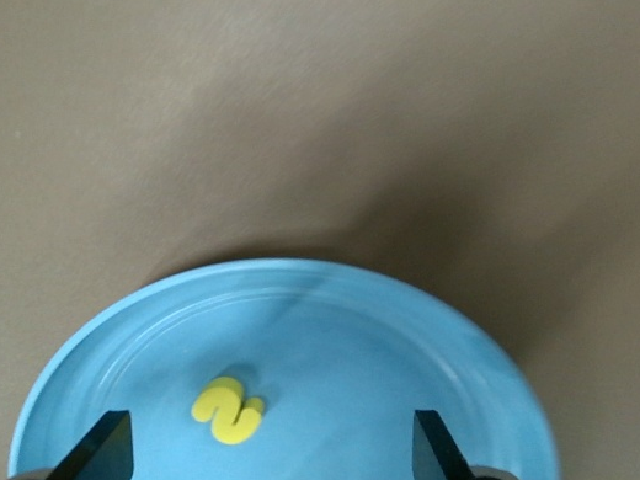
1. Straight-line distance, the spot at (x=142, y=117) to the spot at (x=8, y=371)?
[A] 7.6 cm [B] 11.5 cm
[B]
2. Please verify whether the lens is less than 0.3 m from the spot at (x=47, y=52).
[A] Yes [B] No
[A]
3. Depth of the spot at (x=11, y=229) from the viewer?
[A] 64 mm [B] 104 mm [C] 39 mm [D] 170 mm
[D]
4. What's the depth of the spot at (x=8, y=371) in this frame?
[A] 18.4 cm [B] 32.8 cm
[A]
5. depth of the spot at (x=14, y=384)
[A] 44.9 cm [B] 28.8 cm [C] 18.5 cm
[C]
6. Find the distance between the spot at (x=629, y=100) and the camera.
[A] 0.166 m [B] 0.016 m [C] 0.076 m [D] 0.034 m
[A]
